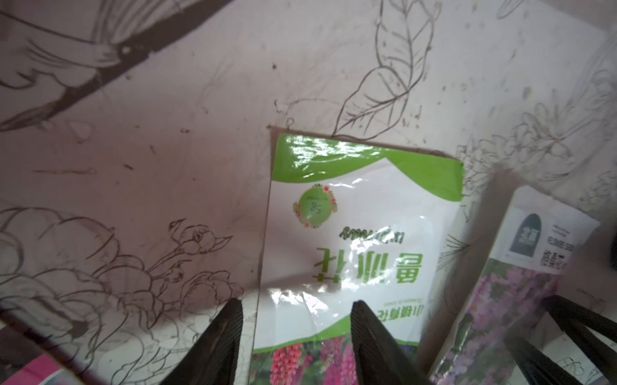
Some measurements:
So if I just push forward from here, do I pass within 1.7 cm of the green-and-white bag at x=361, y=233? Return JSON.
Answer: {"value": false}
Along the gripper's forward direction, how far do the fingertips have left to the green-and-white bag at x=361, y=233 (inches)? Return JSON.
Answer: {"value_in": 1.0}
